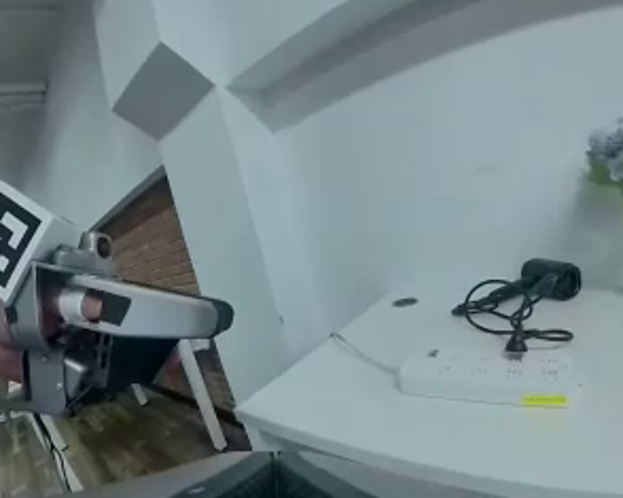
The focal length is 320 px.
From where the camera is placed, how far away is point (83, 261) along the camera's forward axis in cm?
20.4

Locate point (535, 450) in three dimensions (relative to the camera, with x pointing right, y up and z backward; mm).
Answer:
(226, -189, -246)

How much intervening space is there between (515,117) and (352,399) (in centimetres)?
70.2

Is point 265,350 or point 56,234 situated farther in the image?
point 265,350

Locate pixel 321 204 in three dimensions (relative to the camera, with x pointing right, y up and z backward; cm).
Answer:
(3.1, 14.2, -102.3)

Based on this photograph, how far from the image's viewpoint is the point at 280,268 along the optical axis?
100.5 centimetres

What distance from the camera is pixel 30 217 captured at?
0.17m

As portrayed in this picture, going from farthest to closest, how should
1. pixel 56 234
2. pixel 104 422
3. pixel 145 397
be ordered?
pixel 145 397, pixel 104 422, pixel 56 234

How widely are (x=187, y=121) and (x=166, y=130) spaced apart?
13.9 cm

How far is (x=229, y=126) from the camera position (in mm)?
939

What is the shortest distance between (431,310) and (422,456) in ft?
1.52

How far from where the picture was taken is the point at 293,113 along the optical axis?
3.317 feet

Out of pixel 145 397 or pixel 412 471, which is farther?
pixel 145 397

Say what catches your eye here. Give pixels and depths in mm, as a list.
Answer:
- strip [490,374]: 355 mm

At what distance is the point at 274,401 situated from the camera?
467mm

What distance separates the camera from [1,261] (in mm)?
155

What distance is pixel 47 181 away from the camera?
250.4cm

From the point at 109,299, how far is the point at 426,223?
0.79 m
